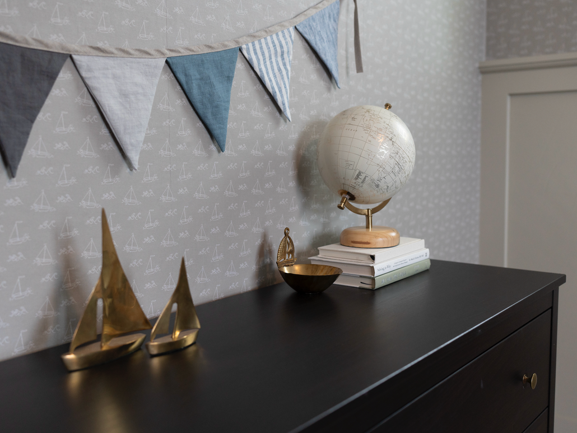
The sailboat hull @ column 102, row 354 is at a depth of 0.834 m.
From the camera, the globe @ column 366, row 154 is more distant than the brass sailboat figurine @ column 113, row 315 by 0.251 m.
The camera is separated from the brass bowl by 1.077 m.
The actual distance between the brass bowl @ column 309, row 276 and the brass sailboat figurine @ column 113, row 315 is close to 0.330 m.
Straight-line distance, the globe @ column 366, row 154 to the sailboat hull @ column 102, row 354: 0.508 m.
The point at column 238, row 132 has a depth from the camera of 1.119 m.
